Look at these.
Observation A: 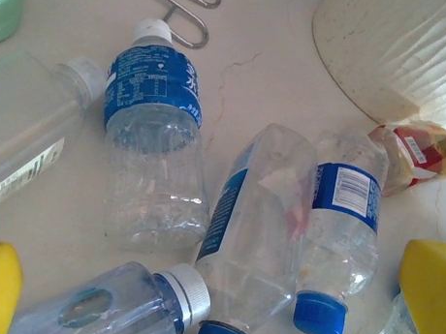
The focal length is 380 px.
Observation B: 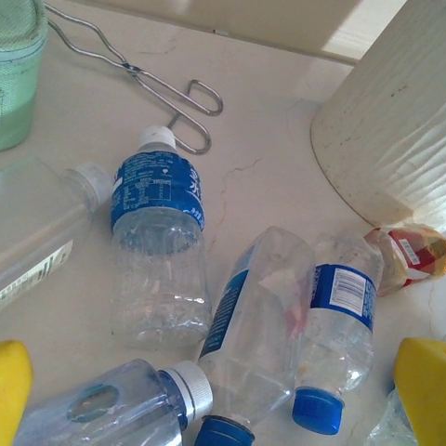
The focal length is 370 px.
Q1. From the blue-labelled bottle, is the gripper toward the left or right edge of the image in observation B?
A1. right

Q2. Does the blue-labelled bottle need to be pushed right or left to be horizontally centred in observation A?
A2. right

